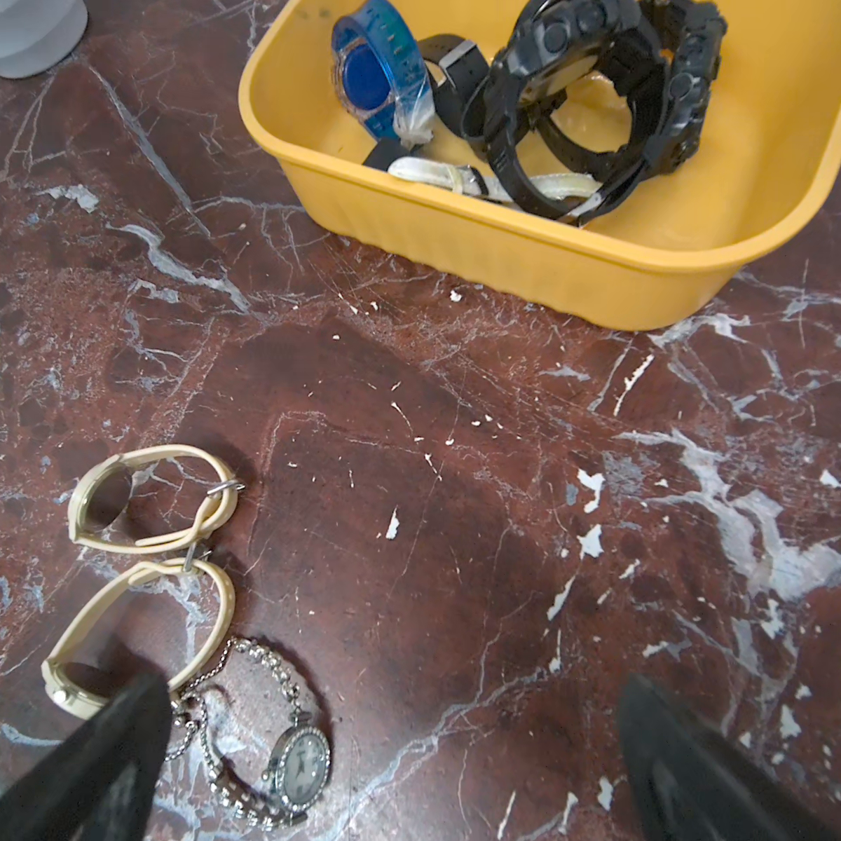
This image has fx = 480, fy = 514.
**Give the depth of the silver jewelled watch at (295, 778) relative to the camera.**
About 18.1 centimeters.

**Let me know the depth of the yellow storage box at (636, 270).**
17.0 centimeters.

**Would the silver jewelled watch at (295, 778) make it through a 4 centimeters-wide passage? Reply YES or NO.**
NO

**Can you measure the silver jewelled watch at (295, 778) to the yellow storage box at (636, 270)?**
That's roughly 21.7 centimeters.

